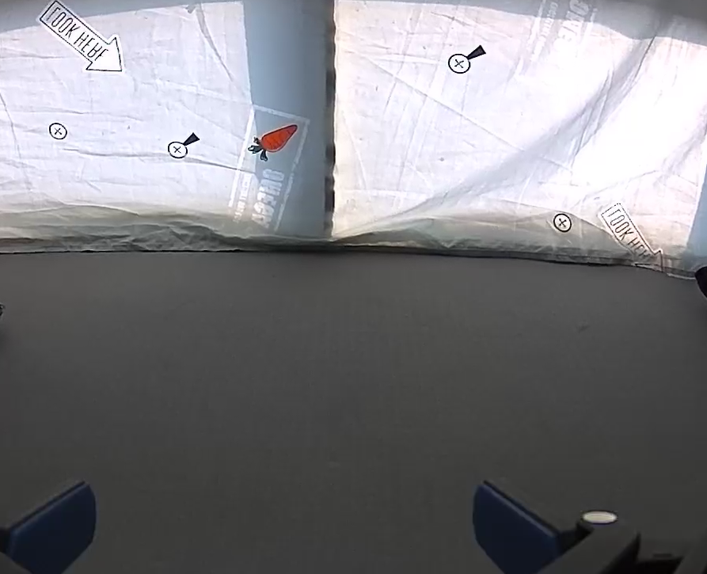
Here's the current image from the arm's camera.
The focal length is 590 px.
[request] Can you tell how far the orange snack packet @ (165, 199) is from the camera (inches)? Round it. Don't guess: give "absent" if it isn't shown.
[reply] absent
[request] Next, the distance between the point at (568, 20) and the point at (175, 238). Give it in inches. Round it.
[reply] Estimated: 25 inches.
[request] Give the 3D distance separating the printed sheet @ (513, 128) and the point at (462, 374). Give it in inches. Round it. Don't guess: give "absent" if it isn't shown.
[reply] The distance is about 15 inches.
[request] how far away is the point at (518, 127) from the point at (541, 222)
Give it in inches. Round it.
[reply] 6 inches
